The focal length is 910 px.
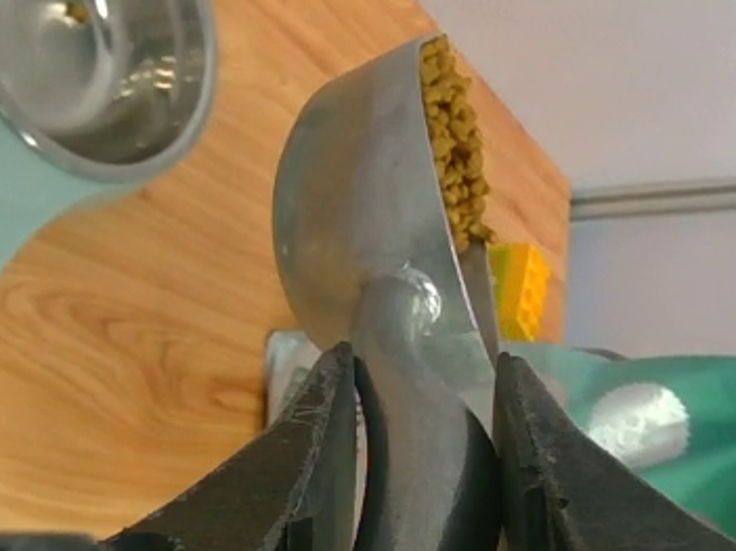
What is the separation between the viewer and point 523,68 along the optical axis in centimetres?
80.1

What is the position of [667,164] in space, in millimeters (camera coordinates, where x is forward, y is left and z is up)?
(958, -326, 121)

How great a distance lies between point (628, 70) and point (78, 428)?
1.875 ft

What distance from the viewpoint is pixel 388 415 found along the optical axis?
0.438 ft

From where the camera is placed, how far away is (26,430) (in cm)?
39.3

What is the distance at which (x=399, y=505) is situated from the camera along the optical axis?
0.382 feet

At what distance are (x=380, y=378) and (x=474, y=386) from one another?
0.016 meters

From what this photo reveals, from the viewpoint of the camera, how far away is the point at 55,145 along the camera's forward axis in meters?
0.342

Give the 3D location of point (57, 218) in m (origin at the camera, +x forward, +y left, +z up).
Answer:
(0.413, 0.137, 0.025)

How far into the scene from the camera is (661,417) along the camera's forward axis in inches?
14.42

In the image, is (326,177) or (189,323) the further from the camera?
(189,323)

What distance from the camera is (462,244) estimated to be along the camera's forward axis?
17.9 cm

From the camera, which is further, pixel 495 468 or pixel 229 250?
pixel 229 250

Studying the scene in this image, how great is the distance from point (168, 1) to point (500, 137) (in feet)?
1.617

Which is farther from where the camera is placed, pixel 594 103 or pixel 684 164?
pixel 684 164

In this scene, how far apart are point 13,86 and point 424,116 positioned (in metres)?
0.248

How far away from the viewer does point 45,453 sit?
40.1 centimetres
